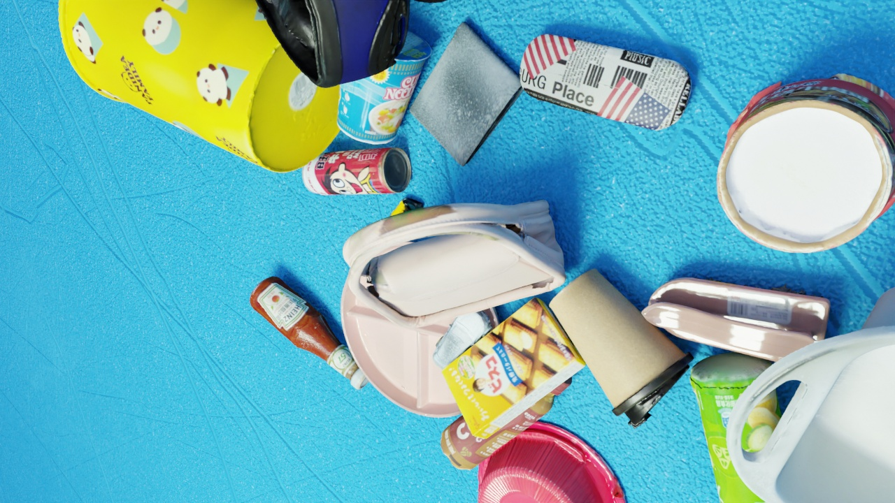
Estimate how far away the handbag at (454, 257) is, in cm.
60.6
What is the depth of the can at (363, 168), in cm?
77.5
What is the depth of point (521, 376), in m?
0.67
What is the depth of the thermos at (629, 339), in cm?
62.8
